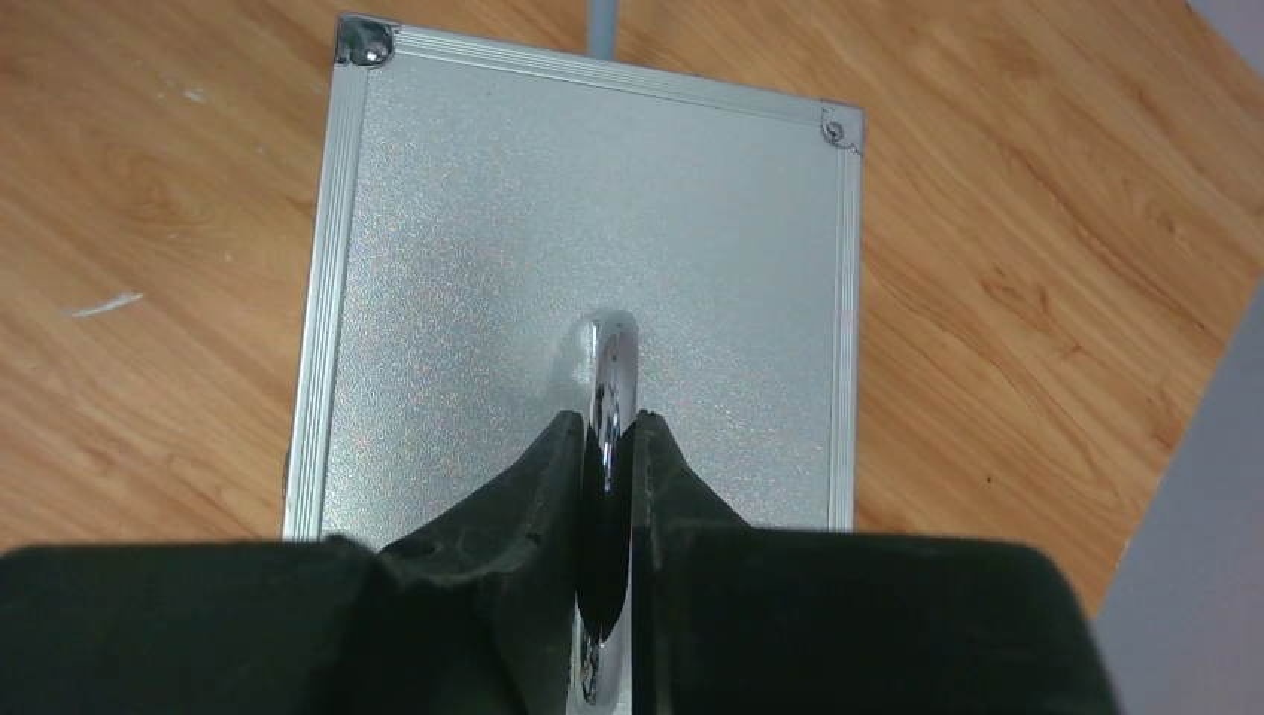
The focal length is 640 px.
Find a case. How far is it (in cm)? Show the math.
Location: (559, 186)
Endpoints: (311, 276), (855, 324)
Size in the image = sqrt((855 - 311)**2 + (324 - 276)**2) = 546 px
Actual size ~ 14.9 cm
Depth = focal length * actual size / size in the image = 640 * 14.9 / 546 = 17.5 cm
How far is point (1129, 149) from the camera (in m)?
0.44
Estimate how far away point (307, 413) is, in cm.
15.4
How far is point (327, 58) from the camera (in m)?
0.32
